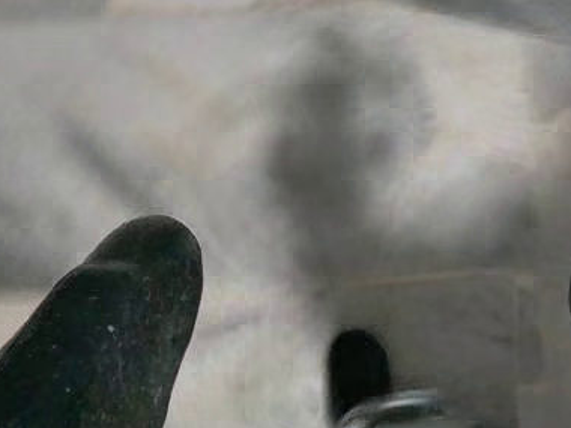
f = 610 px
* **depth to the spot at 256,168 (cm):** 67.6
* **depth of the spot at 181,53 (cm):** 70.2
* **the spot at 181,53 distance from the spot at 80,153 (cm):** 15.8
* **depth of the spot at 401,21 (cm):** 68.2
